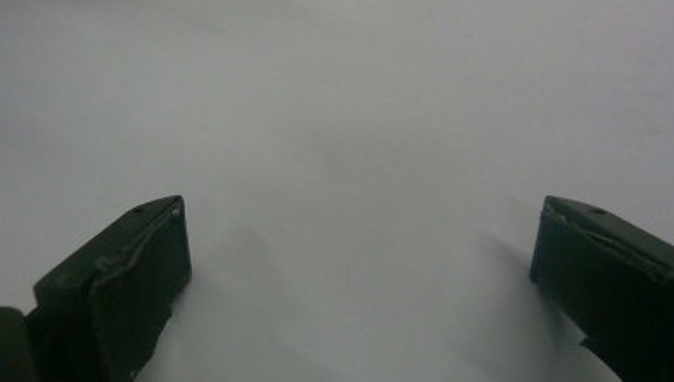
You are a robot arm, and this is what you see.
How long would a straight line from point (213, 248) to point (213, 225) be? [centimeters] 0.7 centimeters
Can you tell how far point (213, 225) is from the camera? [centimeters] 10.5 centimeters
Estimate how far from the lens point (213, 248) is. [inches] 4.0 inches
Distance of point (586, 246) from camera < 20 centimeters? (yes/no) Yes
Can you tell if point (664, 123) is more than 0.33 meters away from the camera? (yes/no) No
